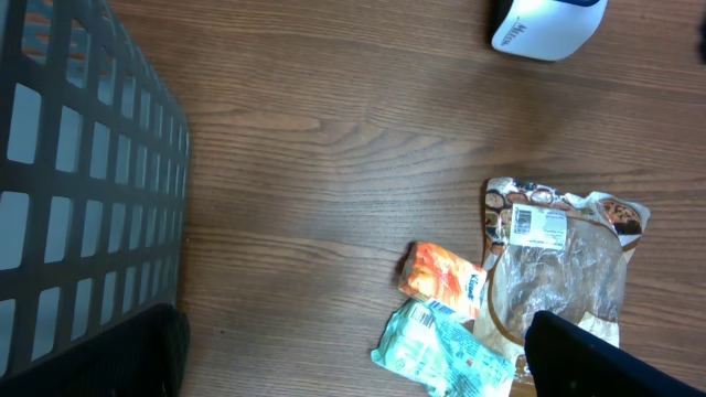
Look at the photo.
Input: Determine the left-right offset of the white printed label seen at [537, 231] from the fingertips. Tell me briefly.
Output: 17.5 cm right, roughly.
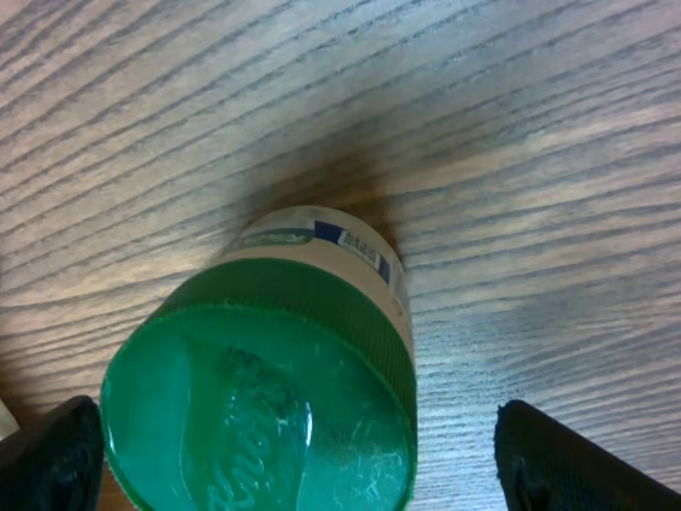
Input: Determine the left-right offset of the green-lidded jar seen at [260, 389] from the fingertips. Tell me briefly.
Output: 0.9 cm left, roughly.
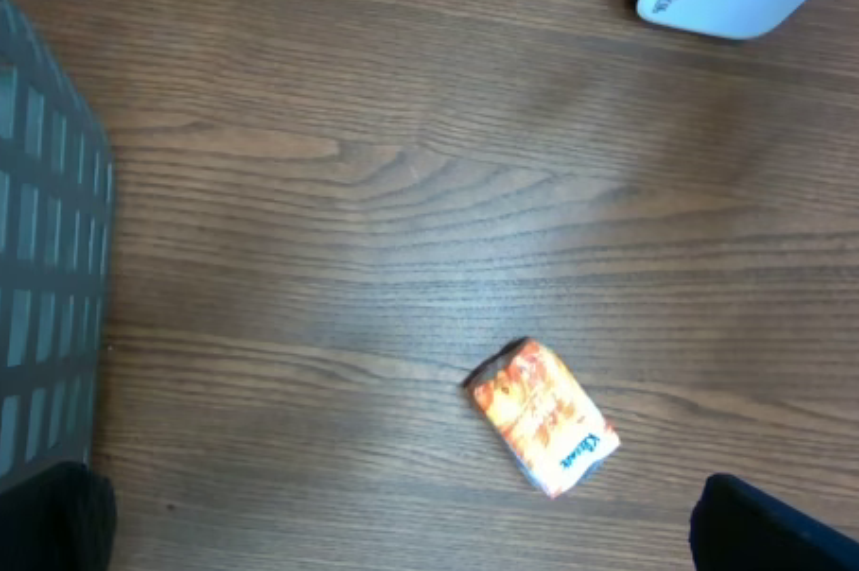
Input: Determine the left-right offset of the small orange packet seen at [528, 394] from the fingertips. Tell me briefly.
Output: 7.2 cm right, roughly.
